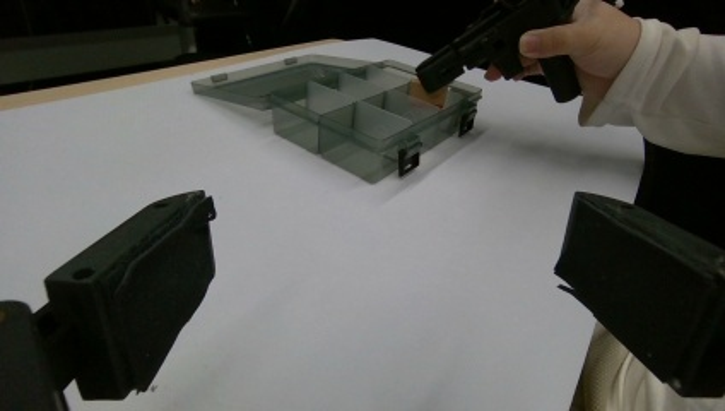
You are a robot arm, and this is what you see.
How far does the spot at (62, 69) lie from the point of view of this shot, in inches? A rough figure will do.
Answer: From the viewpoint of this photo, the spot at (62, 69) is 64 inches away.
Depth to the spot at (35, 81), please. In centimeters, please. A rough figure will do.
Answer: From where the picture was taken, the spot at (35, 81) is about 156 centimeters away.
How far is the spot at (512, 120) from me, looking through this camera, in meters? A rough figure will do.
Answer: The spot at (512, 120) appears at a camera distance of 0.47 meters.
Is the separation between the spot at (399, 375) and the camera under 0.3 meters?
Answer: Yes.
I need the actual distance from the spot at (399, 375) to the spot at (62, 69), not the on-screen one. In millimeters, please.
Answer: The straight-line distance between the spot at (399, 375) and the spot at (62, 69) is 2099 millimeters.
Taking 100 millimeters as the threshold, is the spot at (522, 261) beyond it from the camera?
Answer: Yes.
